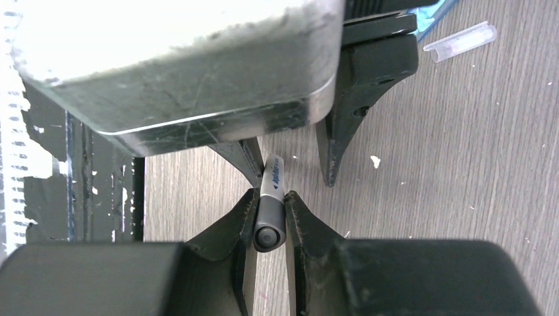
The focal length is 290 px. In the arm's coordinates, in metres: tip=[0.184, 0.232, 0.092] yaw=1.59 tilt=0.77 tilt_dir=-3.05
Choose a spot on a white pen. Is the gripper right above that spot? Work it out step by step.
White pen: pixel (270, 217)
Where the gripper would land: (270, 195)
Gap right in the image ~ 0.004 m
Gap up in the image ~ 0.000 m
Image right, in the arm's axes = (cos(yaw), sin(yaw)) = (cos(1.59), sin(1.59)) = (-0.019, 1.000)
Image up, in the arm's axes = (-sin(yaw), cos(yaw)) = (-1.000, -0.019)
Move = gap right * image right + gap up * image up = 0.004 * (-0.019, 1.000) + 0.000 * (-1.000, -0.019) = (0.000, 0.004) m
New position = tip + move = (0.184, 0.232) + (0.000, 0.004) = (0.184, 0.236) m
Length of the move = sqrt(0.000**2 + 0.004**2) = 0.004 m
Lined up (within 0.02 m)? 0.004 < 0.02, so yes
